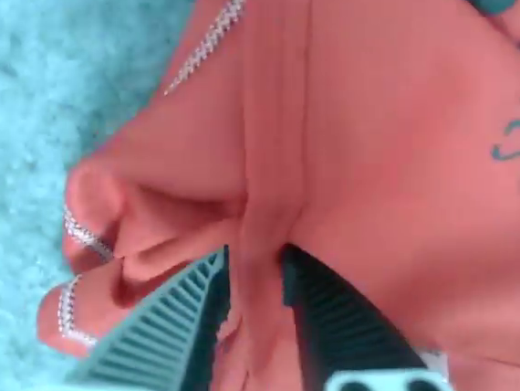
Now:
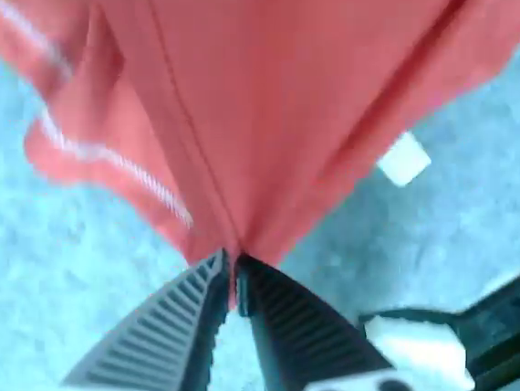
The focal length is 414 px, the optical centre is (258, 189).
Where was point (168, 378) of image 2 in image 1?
on the gripper
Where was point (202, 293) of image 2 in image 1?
on the gripper
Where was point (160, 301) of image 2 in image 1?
on the gripper
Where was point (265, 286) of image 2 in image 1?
on the gripper
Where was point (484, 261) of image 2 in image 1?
out of view
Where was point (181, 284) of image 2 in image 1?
on the gripper
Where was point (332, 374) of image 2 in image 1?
on the gripper
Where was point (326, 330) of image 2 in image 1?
on the gripper
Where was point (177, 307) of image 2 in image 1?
on the gripper
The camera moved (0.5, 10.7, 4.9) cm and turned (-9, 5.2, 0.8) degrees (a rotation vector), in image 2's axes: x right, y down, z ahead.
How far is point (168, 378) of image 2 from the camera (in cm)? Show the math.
Same point in image 1: it moves with the camera, so can't triangulate
Estimated depth ~ 8.1 cm
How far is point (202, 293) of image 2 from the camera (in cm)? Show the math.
Same point in image 1: it moves with the camera, so can't triangulate
Estimated depth ~ 10.8 cm
